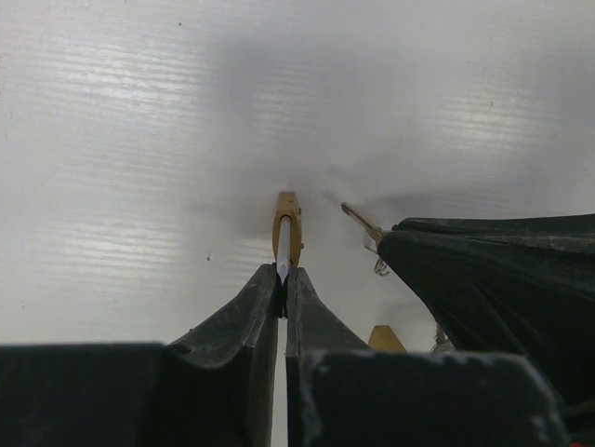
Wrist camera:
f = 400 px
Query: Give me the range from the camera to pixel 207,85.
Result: 7 in
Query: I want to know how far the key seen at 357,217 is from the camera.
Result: 8 in
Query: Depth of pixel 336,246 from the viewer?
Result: 8 in
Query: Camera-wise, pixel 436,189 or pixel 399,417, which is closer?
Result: pixel 399,417
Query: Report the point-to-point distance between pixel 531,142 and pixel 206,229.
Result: 7 in
